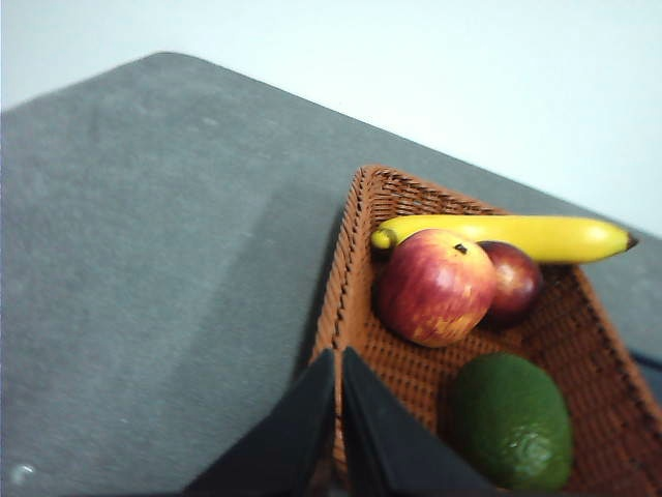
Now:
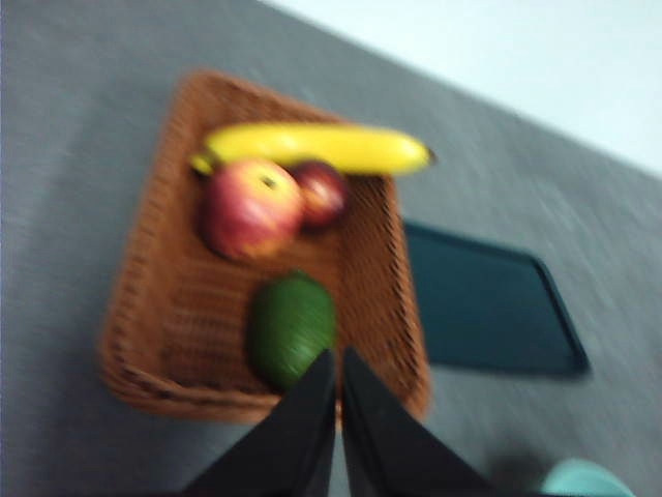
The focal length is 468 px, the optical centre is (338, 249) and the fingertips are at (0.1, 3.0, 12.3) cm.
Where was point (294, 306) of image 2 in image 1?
[519, 384]
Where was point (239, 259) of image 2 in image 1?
[423, 341]
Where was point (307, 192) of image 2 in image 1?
[496, 269]
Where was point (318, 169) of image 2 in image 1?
[504, 248]
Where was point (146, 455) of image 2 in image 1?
out of view
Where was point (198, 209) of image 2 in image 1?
[373, 289]
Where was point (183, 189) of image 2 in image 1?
[363, 263]
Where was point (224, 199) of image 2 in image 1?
[414, 263]
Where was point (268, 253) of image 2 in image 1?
[459, 332]
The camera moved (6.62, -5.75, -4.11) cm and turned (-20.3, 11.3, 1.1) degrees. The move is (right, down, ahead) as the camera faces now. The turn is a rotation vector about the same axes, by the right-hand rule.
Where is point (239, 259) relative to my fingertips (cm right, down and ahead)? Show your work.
Same point in image 1: (423, 341)
Lens distortion: small
Without the rotation = (423, 341) rotated by (20.3, -11.3, -1.1) degrees = (329, 172)
Shift in x = 329 − 239 = 90 px
Pixels from centre = 329 − 338 = -9 px
Depth = (focal length × move right − pixels from centre × move ahead) ÷ shift = (468 × 6.62 − (-9) × (-4.11)) ÷ 90 = (3098.16 − 36.99) ÷ 90 = 3061.17 ÷ 90 = 34.0 cm
Right of the camera = (x − centre x) × depth ÷ focal length = (239 − 338) × 34.0 ÷ 468 = -7.2 cm
Down from the camera = (y − centre y) × depth ÷ focal length = (259 − 249) × 34.0 ÷ 468 = 0.7 cm
From the fingertips = (right, down, depth) − fingertips = (-7.2, 0.7, 34.0) − (0.1, 3.0, 12.3) = (-7.3, -2.3, 21.7) cm
Is that point where the fingertips would close? no
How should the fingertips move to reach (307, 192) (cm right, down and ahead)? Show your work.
Same point in image 1: (496, 269)
Lens distortion: small
Without the rotation = (496, 269) rotated by (20.3, -11.3, -1.1) degrees = (401, 99)
Shift in x = 401 − 307 = 94 px
Pixels from centre = 401 − 338 = 63 px
Depth = (focal length × move right − pixels from centre × move ahead) ÷ shift = (468 × 6.62 − 63 × (-4.11)) ÷ 94 = (3098.16 − (-258.93)) ÷ 94 = 3357.09 ÷ 94 = 35.7 cm
Right of the camera = (x − centre x) × depth ÷ focal length = (307 − 338) × 35.7 ÷ 468 = -2.4 cm
Down from the camera = (y − centre y) × depth ÷ focal length = (192 − 249) × 35.7 ÷ 468 = -4.3 cm
From the fingertips = (right, down, depth) − fingertips = (-2.4, -4.3, 35.7) − (0.1, 3.0, 12.3) = (-2.5, -7.3, 23.4) cm
Is that point where the fingertips would close? no
